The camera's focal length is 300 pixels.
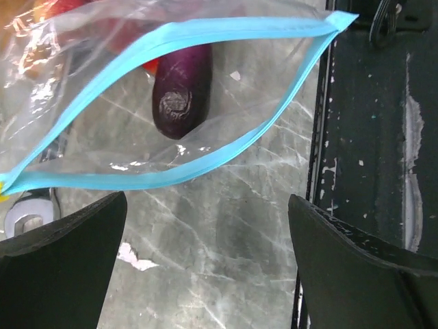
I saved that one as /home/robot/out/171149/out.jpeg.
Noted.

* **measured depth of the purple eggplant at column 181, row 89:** 21.5 cm
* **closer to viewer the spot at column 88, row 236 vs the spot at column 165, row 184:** the spot at column 88, row 236
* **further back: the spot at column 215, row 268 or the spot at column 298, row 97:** the spot at column 298, row 97
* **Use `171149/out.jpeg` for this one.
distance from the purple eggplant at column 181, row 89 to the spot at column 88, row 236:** 13.7 cm
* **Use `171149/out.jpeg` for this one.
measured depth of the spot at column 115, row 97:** 27.1 cm
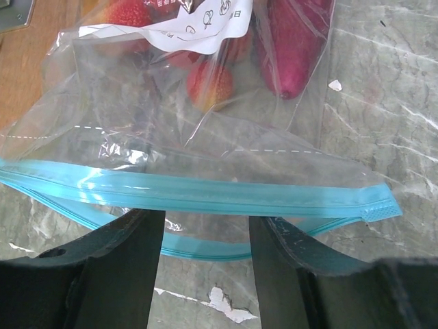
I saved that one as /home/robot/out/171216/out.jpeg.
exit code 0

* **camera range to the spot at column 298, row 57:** 20.7 cm
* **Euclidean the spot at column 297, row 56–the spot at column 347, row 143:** 7.0 cm
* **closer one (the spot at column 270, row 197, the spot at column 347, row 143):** the spot at column 270, row 197
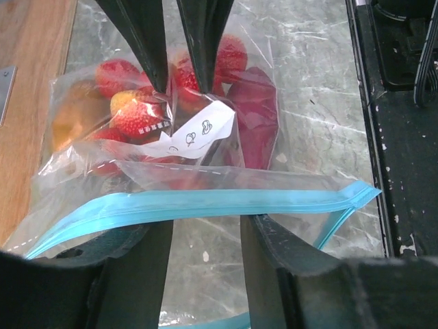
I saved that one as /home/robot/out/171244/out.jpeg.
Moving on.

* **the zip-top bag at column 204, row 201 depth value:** 11.1 cm
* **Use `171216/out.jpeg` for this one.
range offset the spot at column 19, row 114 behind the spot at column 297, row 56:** 7.4 cm
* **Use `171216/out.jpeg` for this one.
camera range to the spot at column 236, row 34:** 15.5 cm
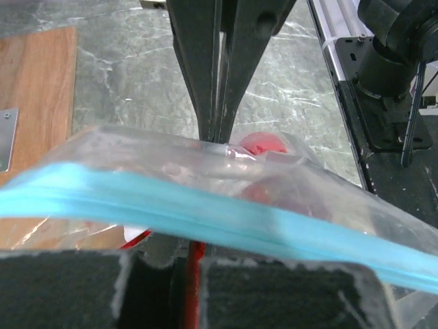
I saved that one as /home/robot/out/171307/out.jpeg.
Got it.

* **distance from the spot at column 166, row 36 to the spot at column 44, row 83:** 19.4 cm
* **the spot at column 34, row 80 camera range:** 41.4 cm
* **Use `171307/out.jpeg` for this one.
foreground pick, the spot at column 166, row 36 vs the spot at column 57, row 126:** the spot at column 57, row 126
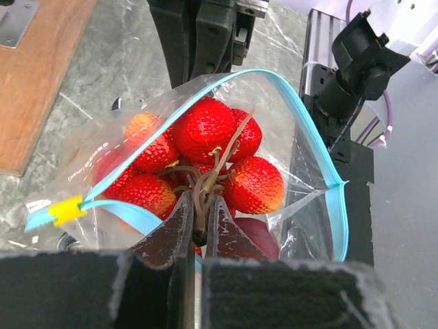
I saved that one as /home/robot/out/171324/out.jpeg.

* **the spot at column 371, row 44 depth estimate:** 35.4 cm
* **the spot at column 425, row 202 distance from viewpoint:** 44.4 cm
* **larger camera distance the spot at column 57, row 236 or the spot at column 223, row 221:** the spot at column 57, row 236
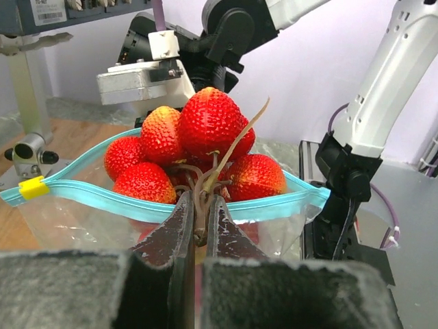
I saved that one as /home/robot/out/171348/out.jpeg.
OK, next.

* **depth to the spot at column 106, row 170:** 19.2 cm
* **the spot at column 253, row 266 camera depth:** 3.3 cm
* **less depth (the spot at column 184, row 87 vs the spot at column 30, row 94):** the spot at column 184, row 87
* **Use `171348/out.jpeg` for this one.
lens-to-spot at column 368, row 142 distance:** 39.8 cm
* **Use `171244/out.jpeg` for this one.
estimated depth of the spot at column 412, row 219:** 21.5 cm
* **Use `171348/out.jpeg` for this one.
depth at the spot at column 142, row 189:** 15.9 cm
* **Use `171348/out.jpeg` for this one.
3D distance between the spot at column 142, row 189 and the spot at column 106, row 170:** 4.7 cm
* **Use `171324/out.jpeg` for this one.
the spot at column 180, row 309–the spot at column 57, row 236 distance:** 29.0 cm
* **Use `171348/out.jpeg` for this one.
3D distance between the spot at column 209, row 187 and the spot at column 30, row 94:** 43.6 cm
